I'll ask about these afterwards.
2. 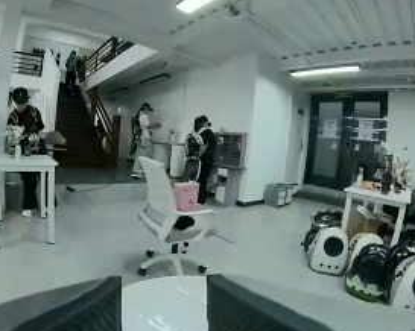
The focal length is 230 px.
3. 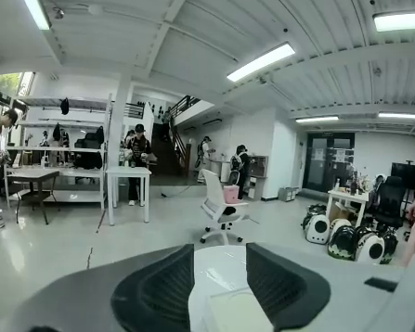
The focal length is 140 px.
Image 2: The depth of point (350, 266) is 1.72 m.
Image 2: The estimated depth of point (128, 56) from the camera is 4.69 m.
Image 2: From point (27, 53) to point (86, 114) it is 3.77 m.
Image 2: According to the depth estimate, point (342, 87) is 5.08 m from the camera.
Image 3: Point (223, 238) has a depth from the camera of 1.57 m.
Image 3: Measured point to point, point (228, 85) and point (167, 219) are 3.27 m apart.
